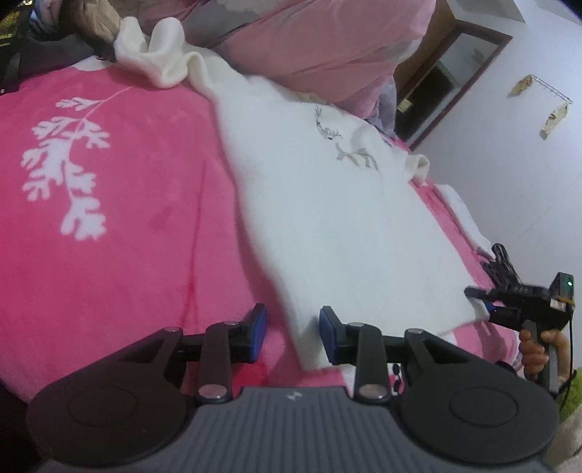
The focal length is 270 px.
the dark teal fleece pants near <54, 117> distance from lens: Not in the image
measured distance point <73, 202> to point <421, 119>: 358.6 cm
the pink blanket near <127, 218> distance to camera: 14.4 cm
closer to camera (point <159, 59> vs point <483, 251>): Point <159, 59>
